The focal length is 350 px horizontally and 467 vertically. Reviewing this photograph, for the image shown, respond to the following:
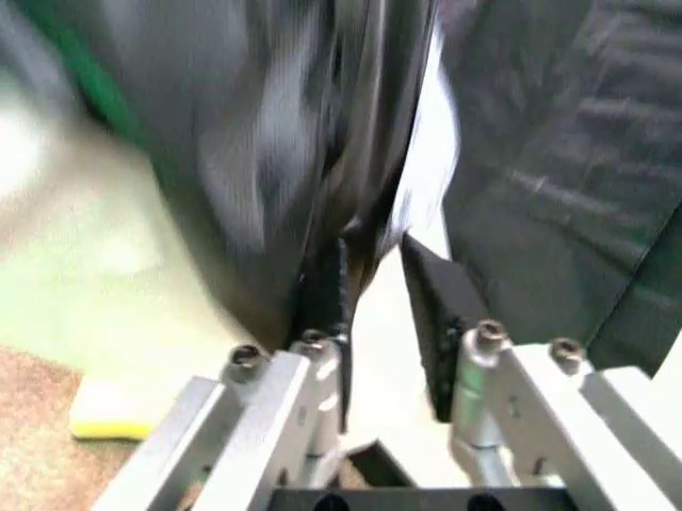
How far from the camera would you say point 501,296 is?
0.956 ft

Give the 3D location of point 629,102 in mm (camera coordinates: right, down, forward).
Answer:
(203, -80, 236)

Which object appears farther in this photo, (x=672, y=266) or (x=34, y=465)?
(x=34, y=465)

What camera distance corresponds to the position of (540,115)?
0.883 feet

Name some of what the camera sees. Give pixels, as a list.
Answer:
- bag (268, 160)

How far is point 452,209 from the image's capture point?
31.6 cm

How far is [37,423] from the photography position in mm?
366

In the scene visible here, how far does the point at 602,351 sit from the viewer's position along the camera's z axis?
0.824ft

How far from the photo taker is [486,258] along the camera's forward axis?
0.298 meters

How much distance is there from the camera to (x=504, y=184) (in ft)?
0.944

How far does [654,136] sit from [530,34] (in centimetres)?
10.3

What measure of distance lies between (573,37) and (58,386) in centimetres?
57.3

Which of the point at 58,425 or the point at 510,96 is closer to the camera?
the point at 510,96

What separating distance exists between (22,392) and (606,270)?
1.876 ft

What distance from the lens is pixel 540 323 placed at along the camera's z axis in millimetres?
274

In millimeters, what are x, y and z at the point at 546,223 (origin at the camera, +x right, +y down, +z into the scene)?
(165, -20, 270)
